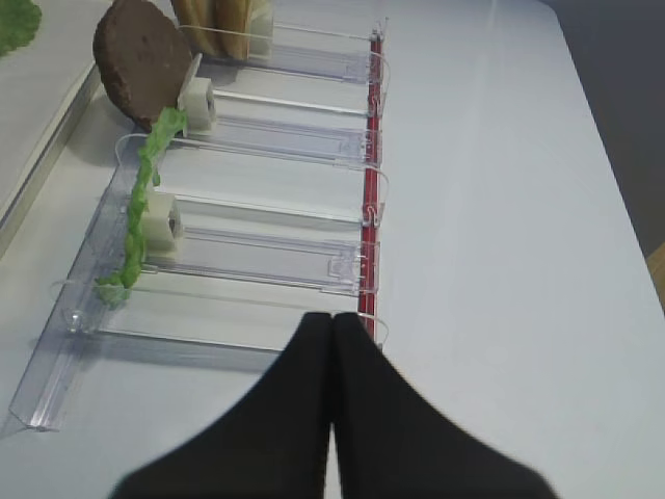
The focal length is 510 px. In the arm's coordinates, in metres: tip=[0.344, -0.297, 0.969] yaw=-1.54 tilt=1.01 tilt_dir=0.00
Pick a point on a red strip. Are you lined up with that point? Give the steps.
Red strip: pixel (366, 208)
Where the gripper would land if lowered straight down: (314, 479)
Gap right in the image ≈ 0.033 m
Gap up in the image ≈ 0.182 m
Image right, in the arm's axes = (cos(yaw), sin(yaw)) = (cos(-1.54), sin(-1.54)) = (0.031, -1.000)
Image up, in the arm's axes = (-sin(yaw), cos(yaw)) = (1.000, 0.031)
Move = gap right · image right + gap up · image up = 0.033 · (0.031, -1.000) + 0.182 · (1.000, 0.031) = (0.183, -0.027) m
Goal = tip + move = (0.344, -0.297) + (0.183, -0.027) = (0.527, -0.324) m
Length of the move = √(0.183² + (-0.027)²) = 0.185 m
Lined up (within 0.02 m)? 0.185 ≥ 0.02, so no
